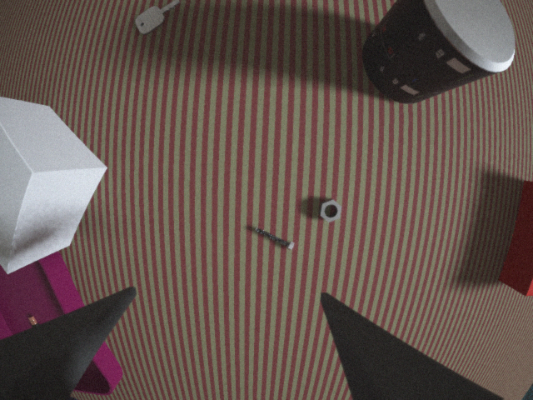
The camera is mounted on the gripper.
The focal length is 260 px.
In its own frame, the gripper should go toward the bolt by 3.1cm to the right and 0.7cm up.
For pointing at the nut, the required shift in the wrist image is up.
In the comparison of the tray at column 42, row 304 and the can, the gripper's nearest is the can.
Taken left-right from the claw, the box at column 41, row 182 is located 13.1cm to the left.
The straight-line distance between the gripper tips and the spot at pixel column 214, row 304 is 11.0cm.
